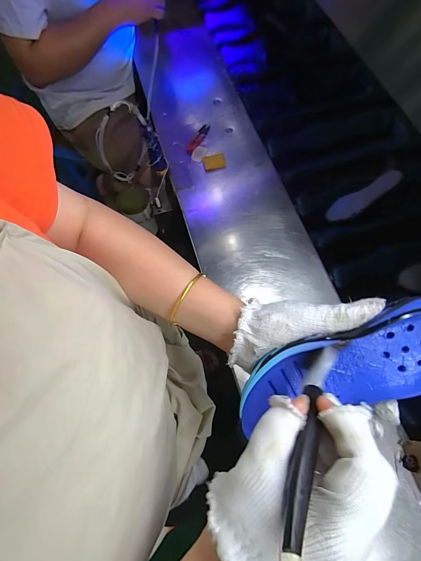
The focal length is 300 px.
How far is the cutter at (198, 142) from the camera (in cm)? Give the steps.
Edges: (209, 125), (186, 153)
Actual span parallel to the image plane ≈ 8.8 cm
Apparent span = √((209 − 186)² + (153 − 125)²) = 36 px
Distance from the camera = focal length × actual span / apparent span = 300 × 8.8 / 36 = 73.3 cm
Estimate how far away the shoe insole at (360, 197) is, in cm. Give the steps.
Edges: (326, 219), (402, 175)
Actual span parallel to the image plane ≈ 19.6 cm
Apparent span = √((402 − 326)² + (219 − 175)²) = 88 px
Distance from the camera = focal length × actual span / apparent span = 300 × 19.6 / 88 = 66.8 cm
